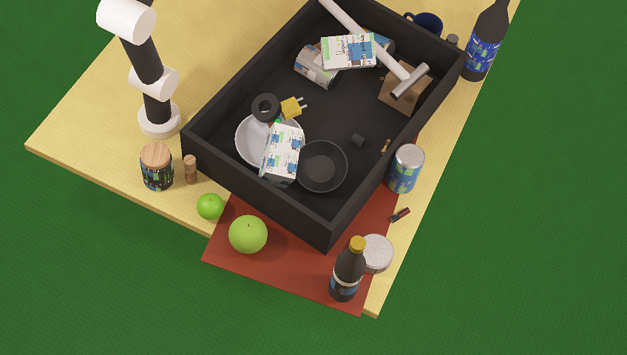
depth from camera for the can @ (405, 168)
Maybe 1.62 m.

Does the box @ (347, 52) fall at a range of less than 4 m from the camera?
Yep

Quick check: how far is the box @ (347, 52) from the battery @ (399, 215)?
Somewhere around 0.40 m.

